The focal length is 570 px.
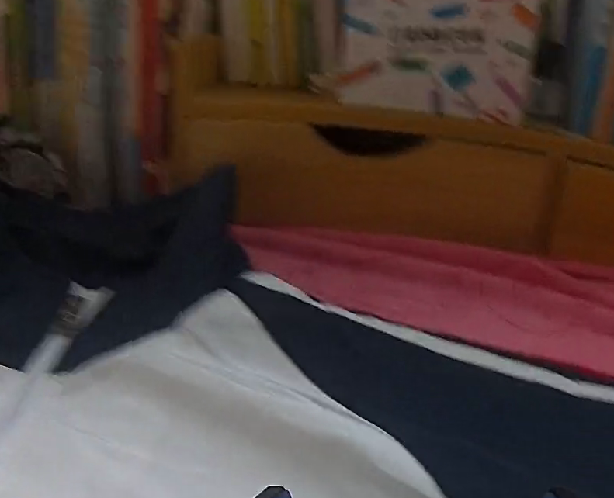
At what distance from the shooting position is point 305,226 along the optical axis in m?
0.372

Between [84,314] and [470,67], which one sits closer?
[84,314]

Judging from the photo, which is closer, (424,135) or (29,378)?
(29,378)

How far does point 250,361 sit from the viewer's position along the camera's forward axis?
229 mm

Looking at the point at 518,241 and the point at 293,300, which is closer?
the point at 293,300

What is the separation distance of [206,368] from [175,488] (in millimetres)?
57

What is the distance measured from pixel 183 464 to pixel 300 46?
30.2 cm

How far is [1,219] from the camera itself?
302 mm

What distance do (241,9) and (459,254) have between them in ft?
0.757

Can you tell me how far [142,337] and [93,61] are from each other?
0.775 feet

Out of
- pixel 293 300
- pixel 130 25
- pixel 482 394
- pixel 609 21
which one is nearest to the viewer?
pixel 482 394

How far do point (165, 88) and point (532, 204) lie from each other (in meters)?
0.245

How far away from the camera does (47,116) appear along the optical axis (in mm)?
407

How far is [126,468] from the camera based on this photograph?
7.30 inches

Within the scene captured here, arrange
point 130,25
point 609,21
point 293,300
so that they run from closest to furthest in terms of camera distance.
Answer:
point 293,300, point 609,21, point 130,25

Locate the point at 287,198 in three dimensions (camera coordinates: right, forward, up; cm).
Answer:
(-1.3, 36.6, 3.2)

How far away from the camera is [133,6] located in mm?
363

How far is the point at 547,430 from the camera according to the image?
196mm

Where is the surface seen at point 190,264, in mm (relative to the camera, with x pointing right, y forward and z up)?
(-53, 265, -6)

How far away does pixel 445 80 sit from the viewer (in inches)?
13.20

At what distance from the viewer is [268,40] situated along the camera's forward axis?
39.8 cm

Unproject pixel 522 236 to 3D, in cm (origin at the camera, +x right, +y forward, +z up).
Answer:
(13.7, 35.7, 1.1)

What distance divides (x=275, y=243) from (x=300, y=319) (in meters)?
0.113
